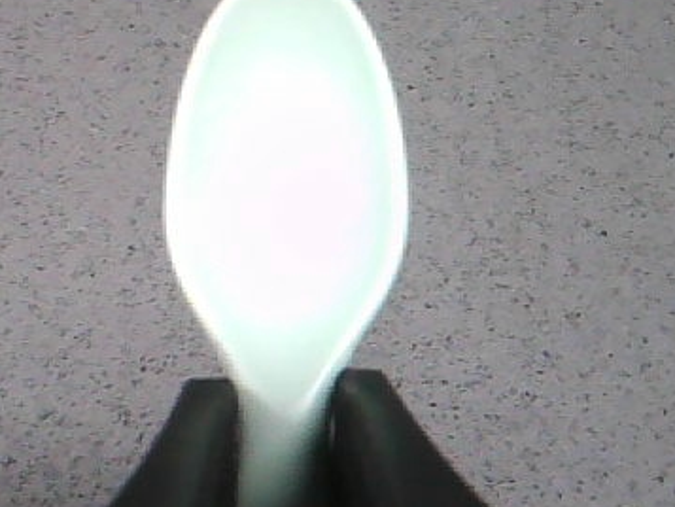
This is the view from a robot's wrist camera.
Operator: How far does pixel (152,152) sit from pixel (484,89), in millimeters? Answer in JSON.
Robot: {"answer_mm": 173}
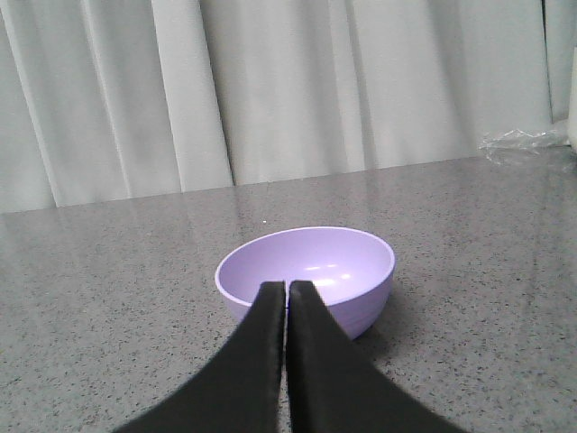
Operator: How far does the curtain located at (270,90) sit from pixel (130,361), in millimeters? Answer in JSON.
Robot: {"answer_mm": 533}
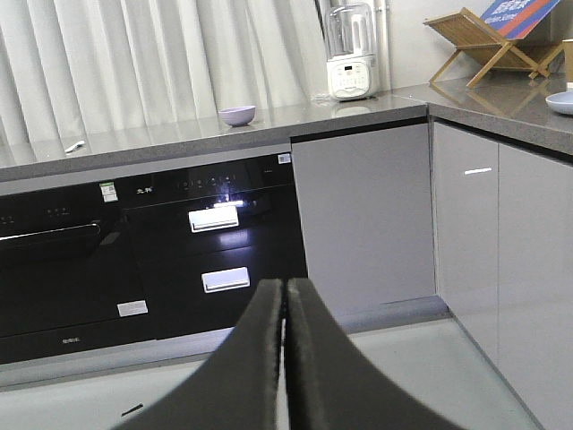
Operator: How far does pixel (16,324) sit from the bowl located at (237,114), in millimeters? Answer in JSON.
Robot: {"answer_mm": 1071}
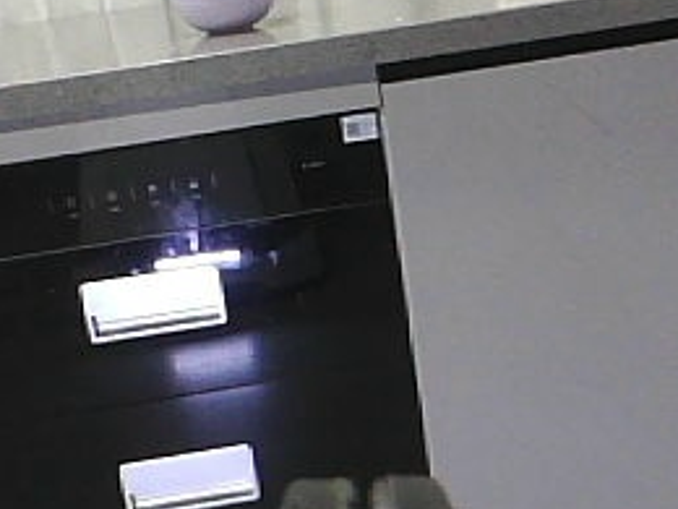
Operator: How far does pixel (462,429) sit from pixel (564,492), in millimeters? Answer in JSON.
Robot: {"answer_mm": 159}
